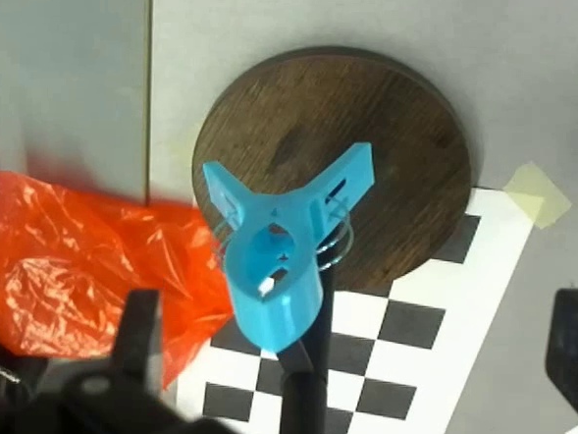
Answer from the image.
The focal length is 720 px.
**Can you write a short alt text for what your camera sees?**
A light blue Y-shaped plastic part is seen from above, with a round wooden board, a patterned sheet and shiny orange-red plastic around it.

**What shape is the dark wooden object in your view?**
It is a flat, round disc.

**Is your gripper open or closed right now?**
It looks open, with its dark fingers spread wide apart at the left and right edges of the view.

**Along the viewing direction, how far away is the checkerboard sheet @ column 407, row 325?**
Around 52 cm.

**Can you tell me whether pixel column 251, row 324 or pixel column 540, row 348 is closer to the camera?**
It's pixel column 251, row 324.

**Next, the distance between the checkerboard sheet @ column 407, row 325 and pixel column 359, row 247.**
roughly 8 cm

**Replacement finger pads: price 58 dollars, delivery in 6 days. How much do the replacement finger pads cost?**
58 dollars

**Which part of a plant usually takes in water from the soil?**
The roots

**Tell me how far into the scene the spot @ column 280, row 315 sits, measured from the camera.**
That's 24 cm.

